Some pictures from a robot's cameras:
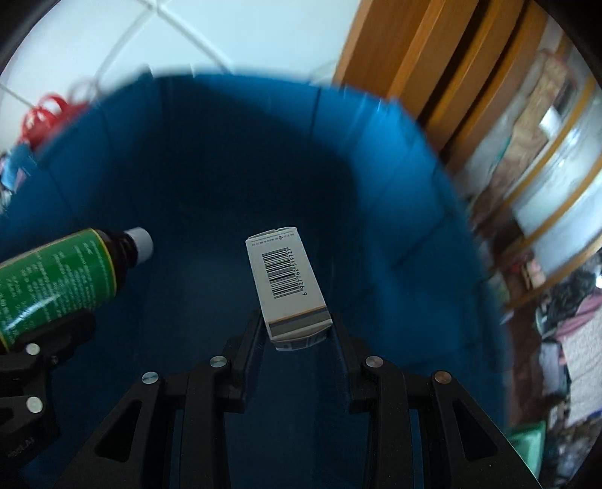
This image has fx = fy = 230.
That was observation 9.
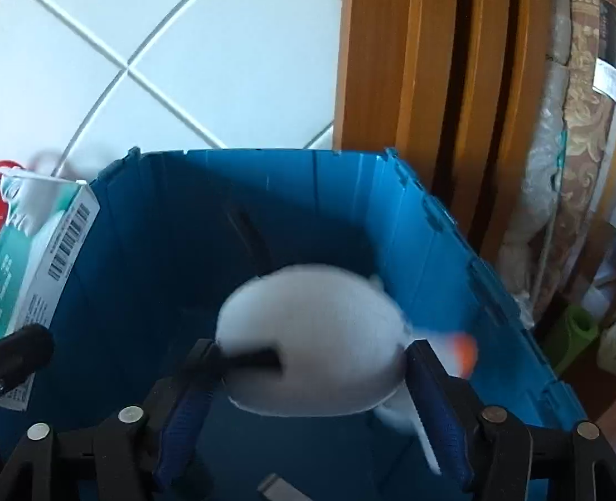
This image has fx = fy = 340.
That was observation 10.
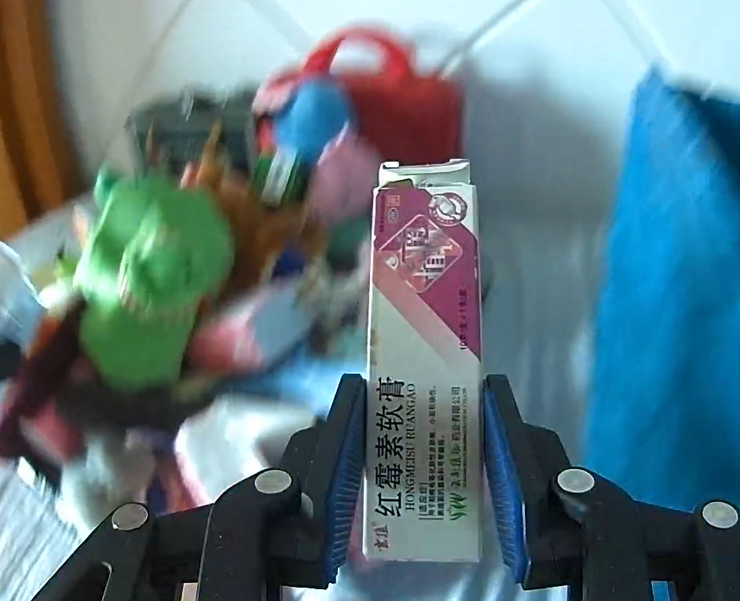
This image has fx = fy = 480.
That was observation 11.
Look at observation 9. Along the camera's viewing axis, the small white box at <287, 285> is 11 cm out.
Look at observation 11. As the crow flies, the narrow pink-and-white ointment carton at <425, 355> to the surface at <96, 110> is 105 cm.
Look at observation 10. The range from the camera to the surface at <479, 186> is 72 cm.
